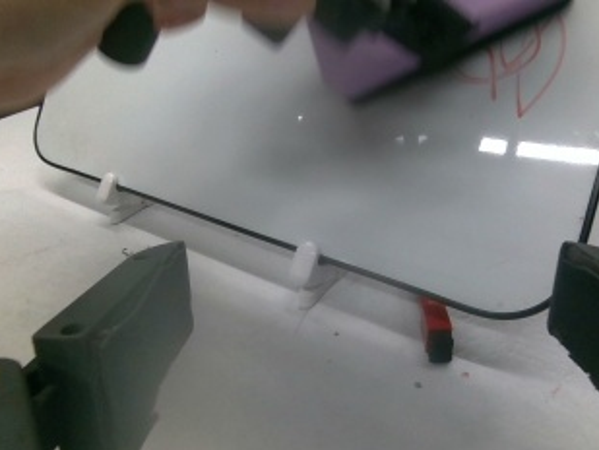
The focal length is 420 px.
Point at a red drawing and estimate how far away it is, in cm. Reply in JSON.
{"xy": [510, 63], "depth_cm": 18.3}
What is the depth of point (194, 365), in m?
0.199
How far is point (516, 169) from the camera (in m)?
0.178
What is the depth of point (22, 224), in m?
0.311
